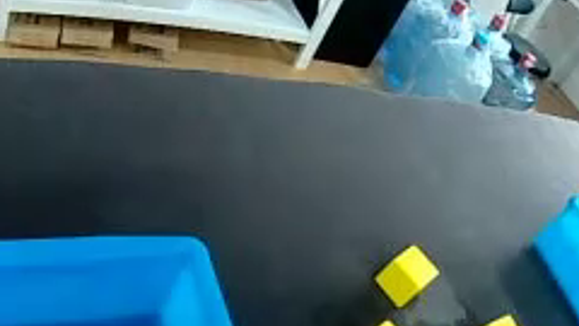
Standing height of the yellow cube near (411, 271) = 2.8 cm.
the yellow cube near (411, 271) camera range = 36.1 cm.
